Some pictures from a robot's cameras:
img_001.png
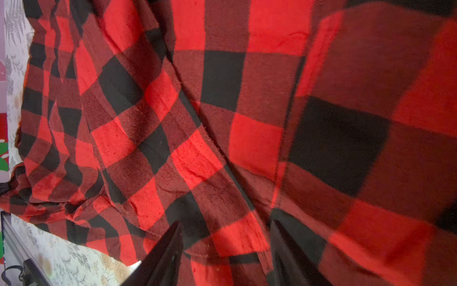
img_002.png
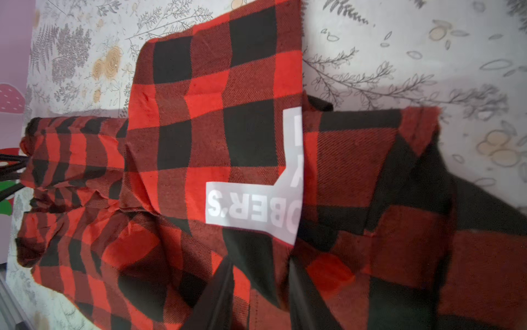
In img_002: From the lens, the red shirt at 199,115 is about 14 cm away.
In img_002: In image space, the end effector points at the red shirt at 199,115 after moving up.
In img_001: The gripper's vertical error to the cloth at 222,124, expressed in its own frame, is 4 cm up.
